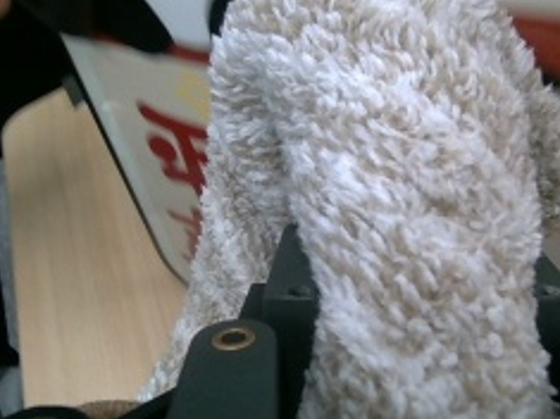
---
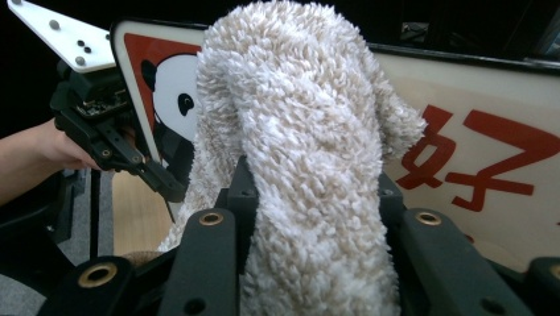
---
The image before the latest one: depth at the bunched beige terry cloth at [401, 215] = 7.3 cm
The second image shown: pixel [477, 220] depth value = 11.5 cm
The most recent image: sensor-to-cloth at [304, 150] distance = 7.5 cm
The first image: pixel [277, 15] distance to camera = 9.0 cm
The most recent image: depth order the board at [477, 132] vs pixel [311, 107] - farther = The board at [477, 132]
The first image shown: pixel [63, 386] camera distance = 31.6 cm
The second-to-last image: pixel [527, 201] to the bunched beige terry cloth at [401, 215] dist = 2.1 cm
